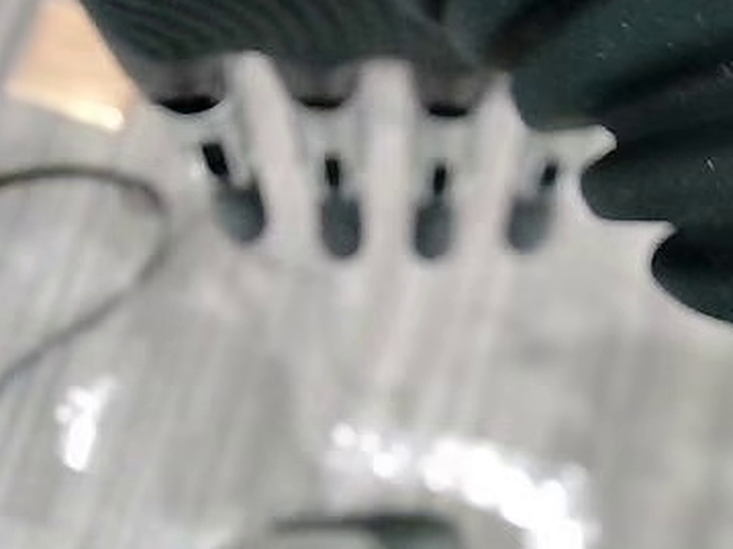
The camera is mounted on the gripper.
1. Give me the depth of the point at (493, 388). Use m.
0.594 meters
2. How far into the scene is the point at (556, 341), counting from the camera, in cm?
60.7 centimeters
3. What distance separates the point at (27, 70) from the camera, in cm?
68.4 centimeters
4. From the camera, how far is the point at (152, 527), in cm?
55.6 centimeters
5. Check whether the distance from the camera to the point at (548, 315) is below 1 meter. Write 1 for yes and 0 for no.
1
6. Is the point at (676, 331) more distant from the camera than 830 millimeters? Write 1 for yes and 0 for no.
0
